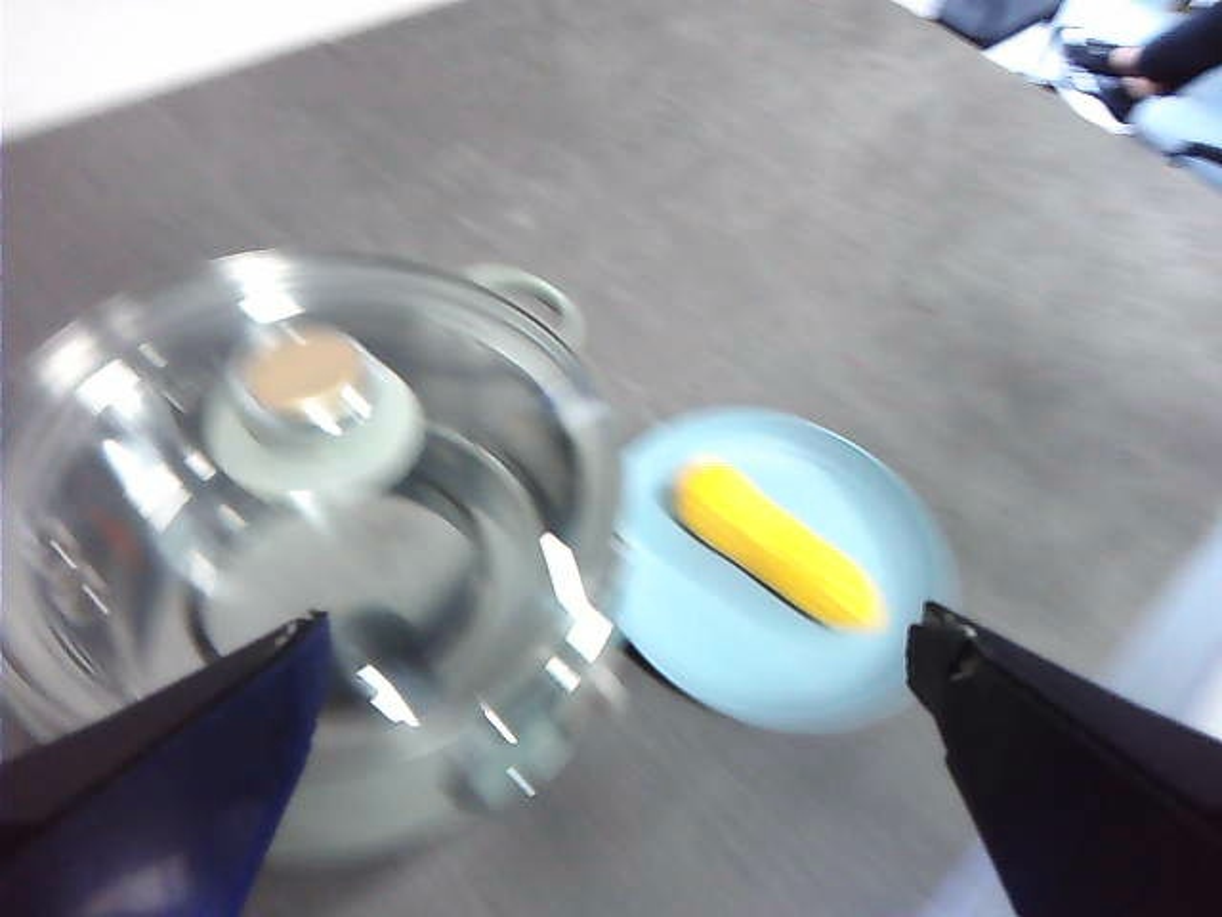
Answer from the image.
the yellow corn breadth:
39 millimetres
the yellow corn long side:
138 millimetres
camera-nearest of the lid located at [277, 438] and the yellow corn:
The lid
